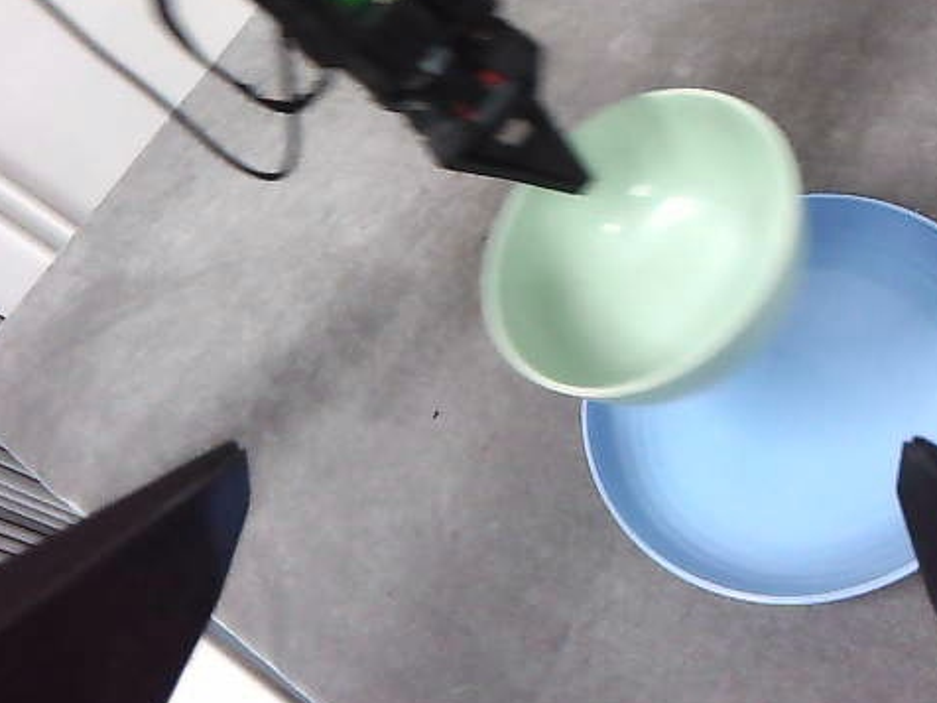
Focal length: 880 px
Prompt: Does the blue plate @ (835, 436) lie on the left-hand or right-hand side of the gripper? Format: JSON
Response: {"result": "right"}

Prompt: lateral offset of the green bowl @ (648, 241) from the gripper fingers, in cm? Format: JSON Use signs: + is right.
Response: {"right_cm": 3.5}

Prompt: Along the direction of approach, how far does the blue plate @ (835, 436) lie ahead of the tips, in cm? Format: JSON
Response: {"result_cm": 23.5}

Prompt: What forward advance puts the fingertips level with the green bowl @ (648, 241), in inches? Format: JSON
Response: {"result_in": 11.2}

